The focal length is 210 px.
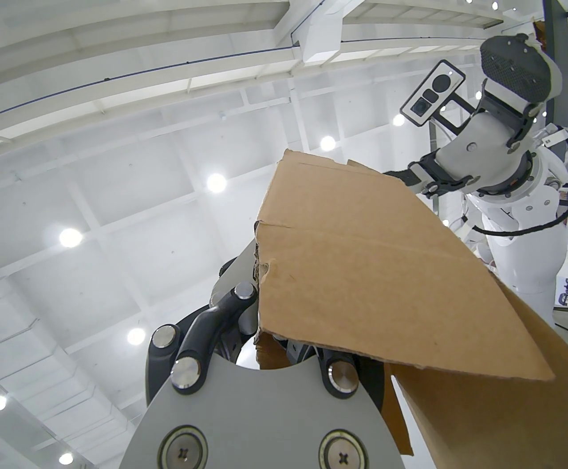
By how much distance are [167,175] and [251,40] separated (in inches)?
101.04

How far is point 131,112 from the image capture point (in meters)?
3.054

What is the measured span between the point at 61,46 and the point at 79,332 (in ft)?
15.268

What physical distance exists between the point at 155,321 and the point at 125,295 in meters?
0.780

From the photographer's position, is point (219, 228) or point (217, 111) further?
point (219, 228)

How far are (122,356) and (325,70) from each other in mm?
6678

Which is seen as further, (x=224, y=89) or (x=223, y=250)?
(x=223, y=250)

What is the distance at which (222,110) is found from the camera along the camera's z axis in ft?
11.362

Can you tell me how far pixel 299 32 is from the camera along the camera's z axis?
3050mm

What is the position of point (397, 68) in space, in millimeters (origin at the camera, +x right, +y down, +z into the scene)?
(2462, -3096, 3756)

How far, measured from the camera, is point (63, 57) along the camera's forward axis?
8.004ft

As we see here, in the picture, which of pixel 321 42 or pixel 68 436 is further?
pixel 68 436

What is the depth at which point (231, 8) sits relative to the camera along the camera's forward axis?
272.5 cm

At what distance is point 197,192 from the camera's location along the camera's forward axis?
3747mm

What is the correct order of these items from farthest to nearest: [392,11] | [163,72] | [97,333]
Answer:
[97,333]
[392,11]
[163,72]

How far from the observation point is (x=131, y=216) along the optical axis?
3.647 meters

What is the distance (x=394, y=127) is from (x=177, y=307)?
18.332ft

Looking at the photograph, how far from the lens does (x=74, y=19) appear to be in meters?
2.054

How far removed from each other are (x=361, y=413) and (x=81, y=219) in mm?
4680

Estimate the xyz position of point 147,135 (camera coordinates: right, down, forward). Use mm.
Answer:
(-1890, -1497, 3325)

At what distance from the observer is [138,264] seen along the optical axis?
3944 millimetres

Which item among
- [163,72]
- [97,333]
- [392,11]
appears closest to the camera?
[163,72]

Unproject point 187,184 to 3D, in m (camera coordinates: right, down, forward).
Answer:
(-1.403, -0.798, 3.695)
